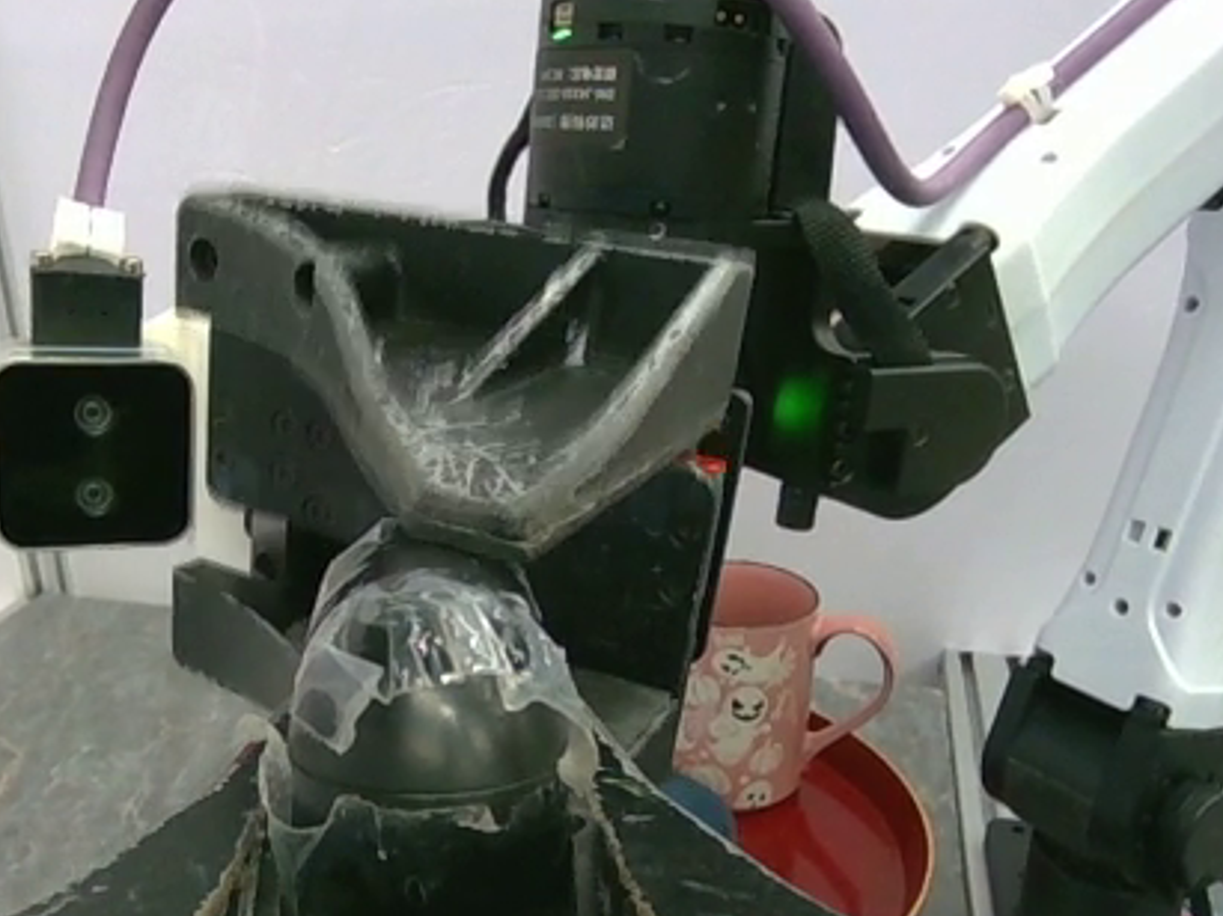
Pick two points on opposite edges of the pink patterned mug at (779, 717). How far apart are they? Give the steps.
Real span ≈ 12.0 cm
Edges: (751, 808), (817, 598)
Span in the image = √((817 − 751)² + (808 − 598)²) = 220 px
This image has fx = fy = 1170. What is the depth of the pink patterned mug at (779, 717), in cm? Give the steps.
Distance from the camera = focal length × real span / span in the image = 1170 × 12.0 / 220 = 63.8 cm
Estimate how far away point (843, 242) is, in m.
0.272
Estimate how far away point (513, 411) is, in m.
0.148
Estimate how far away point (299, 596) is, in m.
0.223
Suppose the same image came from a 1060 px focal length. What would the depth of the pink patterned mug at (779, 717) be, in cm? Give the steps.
Distance from the camera = focal length × real span / span in the image = 1060 × 12.0 / 220 = 57.8 cm
